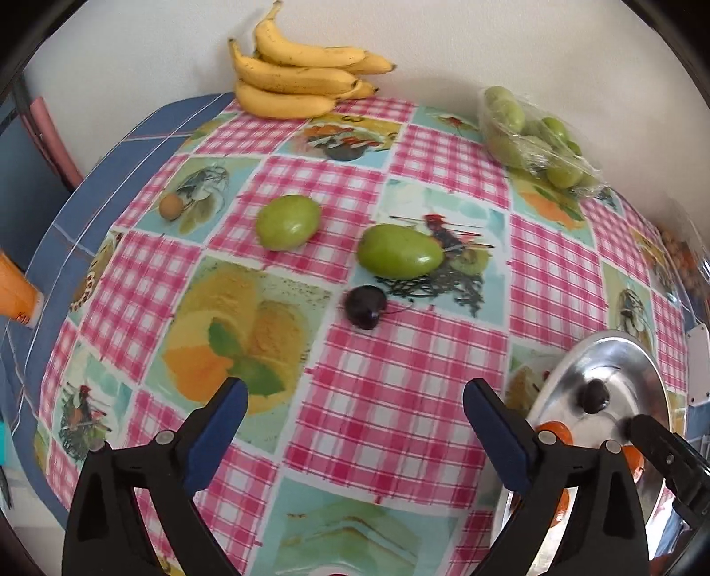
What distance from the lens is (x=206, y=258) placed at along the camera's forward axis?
197 millimetres

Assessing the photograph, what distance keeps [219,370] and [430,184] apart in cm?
23.2

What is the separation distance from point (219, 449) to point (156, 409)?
120 mm

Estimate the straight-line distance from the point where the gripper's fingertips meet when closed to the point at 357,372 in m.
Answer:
0.03

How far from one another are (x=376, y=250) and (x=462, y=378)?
99 millimetres

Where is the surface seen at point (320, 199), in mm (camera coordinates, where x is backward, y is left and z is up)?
(-221, 29, 91)

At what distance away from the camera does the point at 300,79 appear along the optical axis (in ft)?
0.79

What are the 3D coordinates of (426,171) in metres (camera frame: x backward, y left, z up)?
(-0.237, -0.071, 0.131)

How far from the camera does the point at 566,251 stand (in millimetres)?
204

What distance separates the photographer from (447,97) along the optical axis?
0.29 m

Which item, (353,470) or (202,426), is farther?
(353,470)

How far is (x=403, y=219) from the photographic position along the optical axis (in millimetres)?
212

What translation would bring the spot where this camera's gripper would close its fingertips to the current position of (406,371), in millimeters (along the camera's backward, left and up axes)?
(-33, -33, -6)

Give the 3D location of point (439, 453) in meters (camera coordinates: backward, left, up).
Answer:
(-0.142, -0.052, -0.090)

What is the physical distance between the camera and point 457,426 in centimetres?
14.9

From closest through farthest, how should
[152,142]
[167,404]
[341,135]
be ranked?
[167,404]
[341,135]
[152,142]

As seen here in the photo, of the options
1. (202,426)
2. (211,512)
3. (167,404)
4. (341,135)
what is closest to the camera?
(202,426)

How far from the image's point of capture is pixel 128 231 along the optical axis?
21.4 cm

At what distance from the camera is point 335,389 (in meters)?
0.16

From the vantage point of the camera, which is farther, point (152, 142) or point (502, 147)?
point (152, 142)

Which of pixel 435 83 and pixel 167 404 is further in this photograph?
pixel 435 83

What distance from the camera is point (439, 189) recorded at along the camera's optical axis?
0.743 ft

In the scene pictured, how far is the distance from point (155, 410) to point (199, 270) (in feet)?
0.38

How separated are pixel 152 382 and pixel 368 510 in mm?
172

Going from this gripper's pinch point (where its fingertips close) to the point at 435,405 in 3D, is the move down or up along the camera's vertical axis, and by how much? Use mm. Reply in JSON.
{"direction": "down", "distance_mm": 27}

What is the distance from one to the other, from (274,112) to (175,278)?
0.801 ft

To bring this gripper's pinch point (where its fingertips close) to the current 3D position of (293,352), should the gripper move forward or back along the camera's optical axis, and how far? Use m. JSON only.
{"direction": "forward", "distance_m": 0.038}
